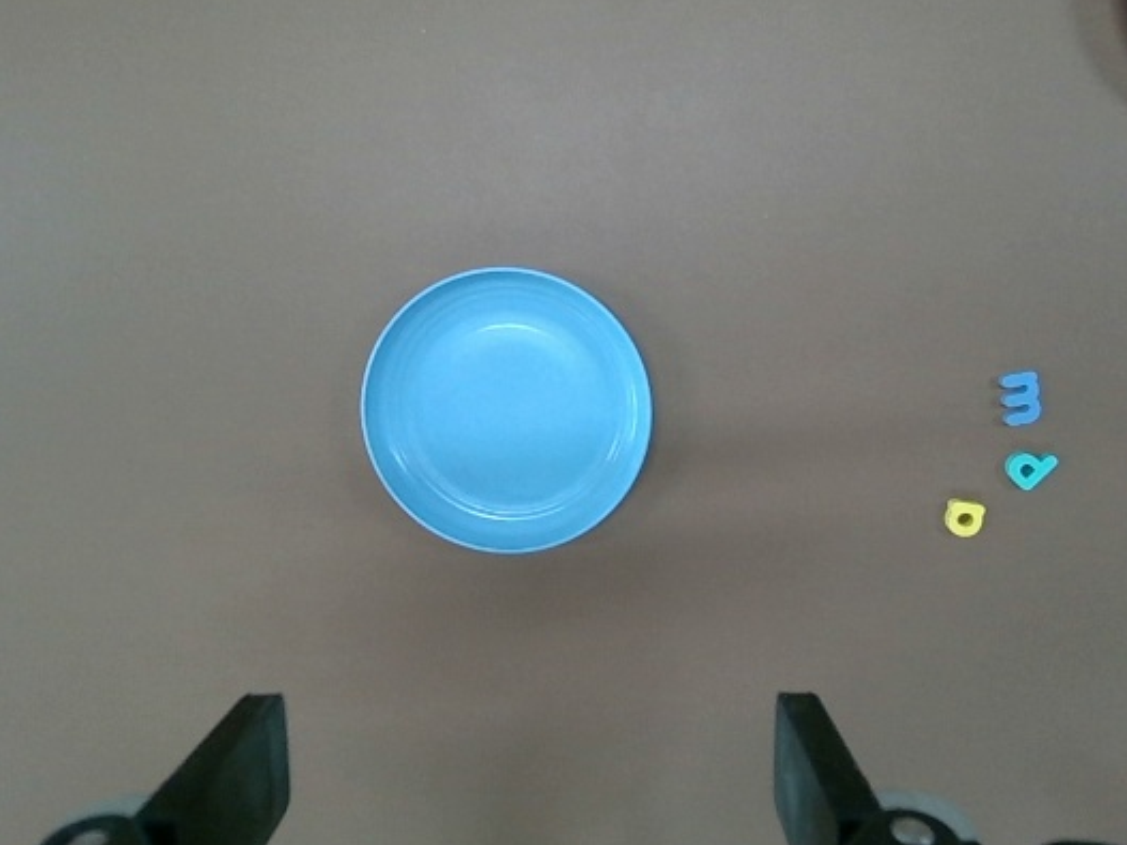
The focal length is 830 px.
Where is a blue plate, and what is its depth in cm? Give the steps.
Location: (505, 394)
Opposite edges: (362, 409), (651, 409)
Apparent size = 651 - 362 = 289 px
Real size ≈ 19.7 cm
Distance from the camera = focal length · real size / apparent size = 830 · 19.7 / 289 = 56.6 cm
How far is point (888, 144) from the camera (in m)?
0.55
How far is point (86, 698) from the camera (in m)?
0.63
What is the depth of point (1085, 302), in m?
0.57
